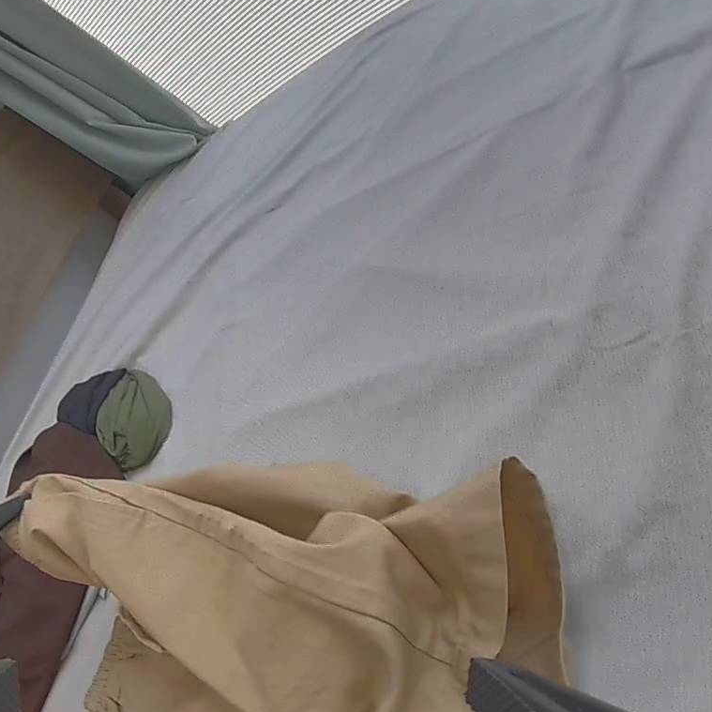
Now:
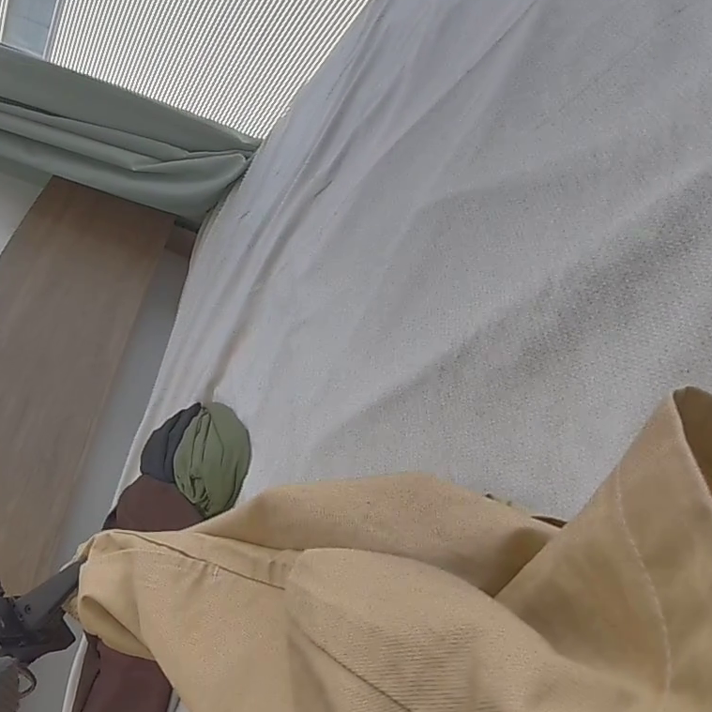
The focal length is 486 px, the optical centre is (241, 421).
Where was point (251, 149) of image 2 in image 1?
[205, 134]
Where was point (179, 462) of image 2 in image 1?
[103, 417]
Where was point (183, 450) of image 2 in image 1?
[108, 408]
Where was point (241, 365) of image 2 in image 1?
[169, 344]
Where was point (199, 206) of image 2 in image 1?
[140, 173]
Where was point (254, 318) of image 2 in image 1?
[188, 305]
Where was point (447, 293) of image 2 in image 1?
[361, 340]
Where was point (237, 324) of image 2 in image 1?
[170, 304]
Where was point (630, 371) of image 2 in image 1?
[468, 428]
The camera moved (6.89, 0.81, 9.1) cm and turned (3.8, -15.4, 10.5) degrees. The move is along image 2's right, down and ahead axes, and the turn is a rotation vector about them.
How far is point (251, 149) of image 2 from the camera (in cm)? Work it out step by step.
In image 1: (205, 134)
Lens distortion: too large to triangulate
Estimated depth: about 117.2 cm
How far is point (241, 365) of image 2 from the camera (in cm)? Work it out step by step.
In image 1: (169, 344)
Lens distortion: small
Without the rotation = (169, 344) rotated by (-3.8, 15.4, -10.5) degrees = (290, 379)
Disparity in x = 290 - 241 = 49 px
Pixels from centre = 290 - 241 = 49 px
Depth = (focal length * move right - pixels from centre * move ahead) / disparity = (486 * 6.89 - 49 * 9.1) / 49 = (3348.54 - 445.9) / 49 = 2902.64 / 49 = 59.2 cm
